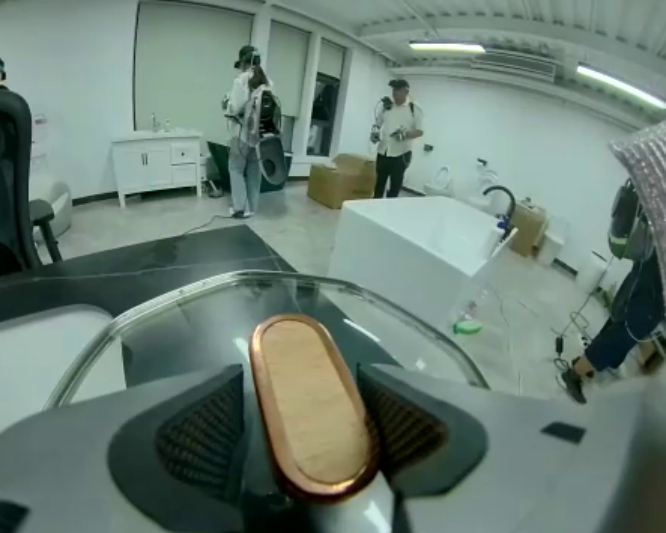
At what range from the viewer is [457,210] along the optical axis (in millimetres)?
1757

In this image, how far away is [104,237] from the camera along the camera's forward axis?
1.30m

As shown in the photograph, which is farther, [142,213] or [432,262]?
[142,213]

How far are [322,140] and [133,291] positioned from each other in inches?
177.50

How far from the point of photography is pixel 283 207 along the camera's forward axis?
8.397 ft

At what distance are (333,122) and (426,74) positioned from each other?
202.0 cm

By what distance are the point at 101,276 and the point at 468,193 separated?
4.65m

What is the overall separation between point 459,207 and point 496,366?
51.16 inches

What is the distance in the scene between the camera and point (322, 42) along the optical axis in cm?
277.7

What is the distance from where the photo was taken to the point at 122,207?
1759mm

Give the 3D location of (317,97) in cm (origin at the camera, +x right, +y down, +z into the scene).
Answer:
(-18.8, -297.6, 339.3)

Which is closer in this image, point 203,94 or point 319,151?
point 203,94

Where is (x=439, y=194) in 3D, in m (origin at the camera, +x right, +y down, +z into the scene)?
(1.902, -1.230, 3.767)

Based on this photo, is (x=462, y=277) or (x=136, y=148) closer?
(x=462, y=277)

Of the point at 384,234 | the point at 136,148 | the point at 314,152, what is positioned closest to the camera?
the point at 384,234

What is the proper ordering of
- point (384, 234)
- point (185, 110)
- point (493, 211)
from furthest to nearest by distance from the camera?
1. point (493, 211)
2. point (185, 110)
3. point (384, 234)

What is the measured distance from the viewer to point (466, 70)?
271.9 cm

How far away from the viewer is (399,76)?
3771mm

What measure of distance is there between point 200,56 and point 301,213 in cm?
248.4

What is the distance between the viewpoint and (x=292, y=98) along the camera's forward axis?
10.113 feet

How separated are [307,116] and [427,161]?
244.6cm

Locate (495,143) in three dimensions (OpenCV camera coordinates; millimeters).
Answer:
(2788, -1988, 3160)

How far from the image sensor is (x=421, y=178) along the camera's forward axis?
4272 millimetres
